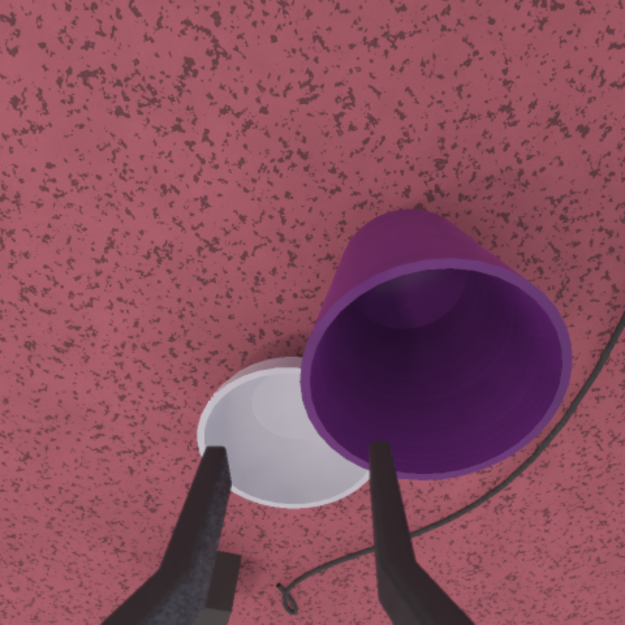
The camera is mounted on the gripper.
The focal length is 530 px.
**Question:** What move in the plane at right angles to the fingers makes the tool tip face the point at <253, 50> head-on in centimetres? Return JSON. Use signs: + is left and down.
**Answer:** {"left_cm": 2.0, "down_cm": -7.6}

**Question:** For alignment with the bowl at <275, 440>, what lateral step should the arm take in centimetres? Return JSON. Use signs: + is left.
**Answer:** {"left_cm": 2.4}

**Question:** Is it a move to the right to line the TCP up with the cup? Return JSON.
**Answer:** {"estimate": true}

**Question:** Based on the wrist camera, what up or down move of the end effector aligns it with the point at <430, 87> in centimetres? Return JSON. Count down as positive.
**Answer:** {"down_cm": -6.3}

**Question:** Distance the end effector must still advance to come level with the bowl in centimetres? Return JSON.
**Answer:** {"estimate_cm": 11.9}

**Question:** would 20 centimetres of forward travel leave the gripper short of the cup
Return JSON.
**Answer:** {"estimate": false}

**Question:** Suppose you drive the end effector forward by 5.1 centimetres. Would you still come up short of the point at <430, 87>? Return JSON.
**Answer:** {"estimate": true}

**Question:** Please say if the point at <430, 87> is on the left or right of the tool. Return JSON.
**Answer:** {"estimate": "right"}

